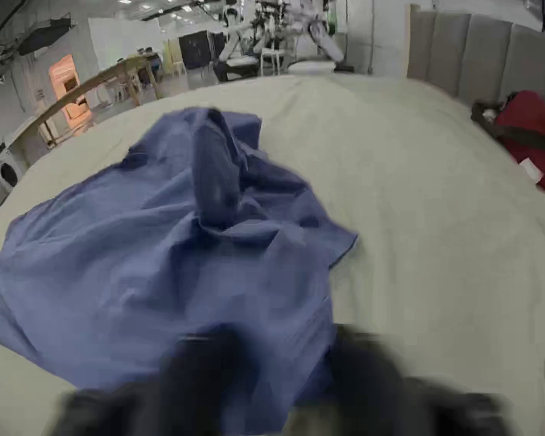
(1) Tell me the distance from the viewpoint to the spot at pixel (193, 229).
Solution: 0.135 m
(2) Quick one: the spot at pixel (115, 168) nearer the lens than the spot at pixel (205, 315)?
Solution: No
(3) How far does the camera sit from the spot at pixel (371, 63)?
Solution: 2.313 m
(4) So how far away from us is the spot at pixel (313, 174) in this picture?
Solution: 0.216 m
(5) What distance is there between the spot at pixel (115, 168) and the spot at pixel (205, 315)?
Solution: 0.289 m
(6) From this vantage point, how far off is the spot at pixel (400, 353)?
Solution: 0.094 m
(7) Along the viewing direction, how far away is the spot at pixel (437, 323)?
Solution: 0.100 m
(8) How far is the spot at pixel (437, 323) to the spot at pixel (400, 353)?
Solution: 0.034 m
